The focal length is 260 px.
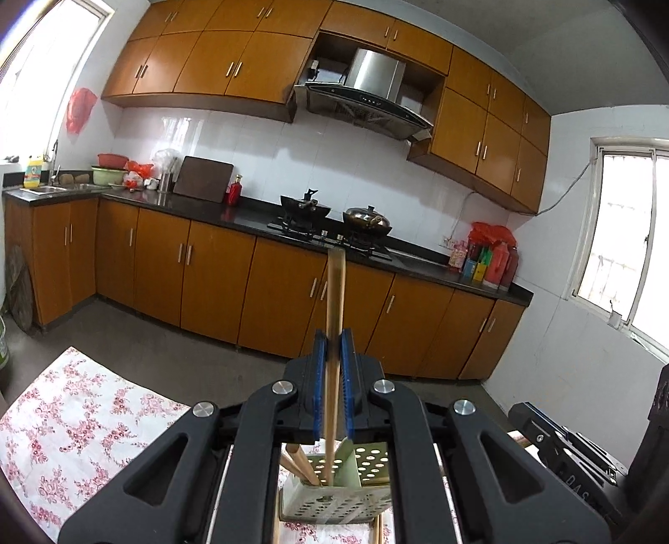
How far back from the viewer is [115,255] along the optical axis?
116.9 cm

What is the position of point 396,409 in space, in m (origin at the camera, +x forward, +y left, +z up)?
(0.065, -0.018, -0.039)

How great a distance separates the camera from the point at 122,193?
1.169m

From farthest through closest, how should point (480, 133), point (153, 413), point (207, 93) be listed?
point (480, 133) > point (207, 93) > point (153, 413)

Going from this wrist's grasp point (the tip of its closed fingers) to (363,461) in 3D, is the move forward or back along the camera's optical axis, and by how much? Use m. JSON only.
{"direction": "forward", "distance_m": 0.096}

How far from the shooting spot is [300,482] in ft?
0.528

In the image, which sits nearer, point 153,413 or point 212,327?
point 153,413

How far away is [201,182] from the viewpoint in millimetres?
1570

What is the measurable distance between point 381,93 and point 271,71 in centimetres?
68.3

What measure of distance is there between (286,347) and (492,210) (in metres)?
1.974

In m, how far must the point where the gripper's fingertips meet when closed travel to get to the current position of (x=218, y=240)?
1.253

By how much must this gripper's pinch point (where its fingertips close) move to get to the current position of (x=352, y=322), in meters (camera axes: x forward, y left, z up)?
(1.287, -0.104, -0.248)

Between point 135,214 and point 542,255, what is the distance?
8.961 feet

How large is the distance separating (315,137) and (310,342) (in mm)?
1367

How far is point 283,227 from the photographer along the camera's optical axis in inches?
55.19

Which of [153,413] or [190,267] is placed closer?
[153,413]

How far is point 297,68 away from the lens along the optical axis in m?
1.164

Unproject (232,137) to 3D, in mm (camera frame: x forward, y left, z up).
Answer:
(1575, 730, 967)

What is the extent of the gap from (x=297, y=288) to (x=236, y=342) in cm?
50.0

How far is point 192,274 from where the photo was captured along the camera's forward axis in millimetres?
1254

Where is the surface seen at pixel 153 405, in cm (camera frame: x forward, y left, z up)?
(28.7, 27.9, -20.7)

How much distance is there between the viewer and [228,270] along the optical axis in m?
1.270

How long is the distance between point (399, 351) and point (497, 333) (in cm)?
78.0

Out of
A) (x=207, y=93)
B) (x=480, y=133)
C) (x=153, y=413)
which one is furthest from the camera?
(x=480, y=133)

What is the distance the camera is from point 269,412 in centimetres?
6.3

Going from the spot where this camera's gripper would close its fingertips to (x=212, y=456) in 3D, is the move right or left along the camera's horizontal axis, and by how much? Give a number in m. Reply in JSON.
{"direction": "left", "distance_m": 0.032}
